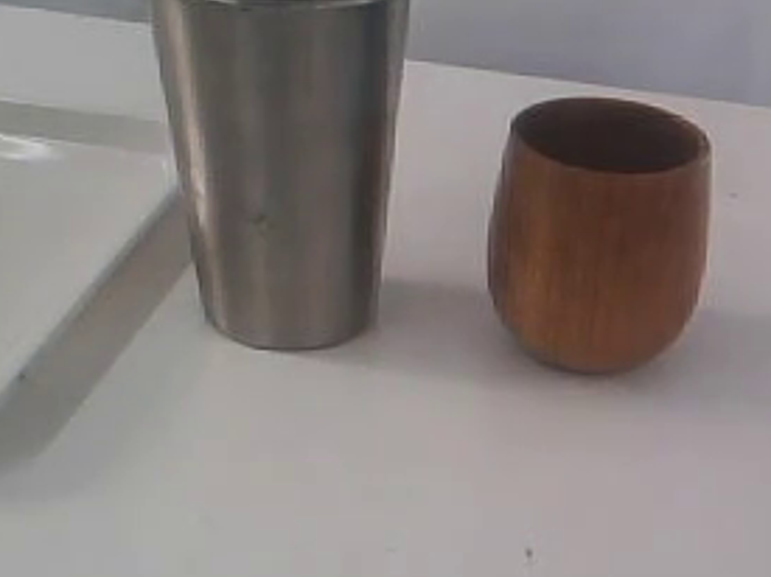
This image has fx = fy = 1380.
Width-wise, the brown cup at column 598, row 231 comes in at 7.4 cm.
In camera coordinates, the brown cup at column 598, row 231 has a depth of 44.6 cm.
